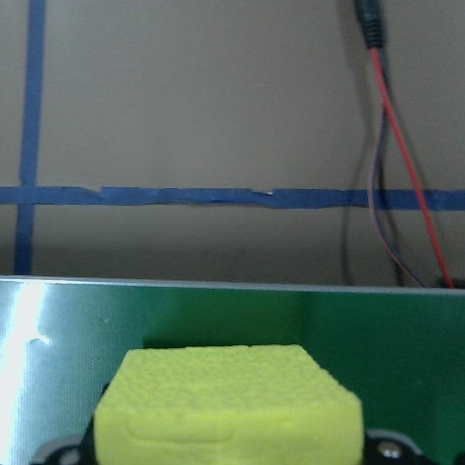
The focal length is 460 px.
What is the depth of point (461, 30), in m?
0.222
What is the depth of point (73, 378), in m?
0.171
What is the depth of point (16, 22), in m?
0.255
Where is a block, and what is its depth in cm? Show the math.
Pixel: (228, 412)
Opposite edges: (95, 410), (362, 410)
Size in the image = 362 - 95 = 267 px
Real size ≈ 6.6 cm
Depth = focal length · real size / size in the image = 460 · 6.6 / 267 = 11.4 cm
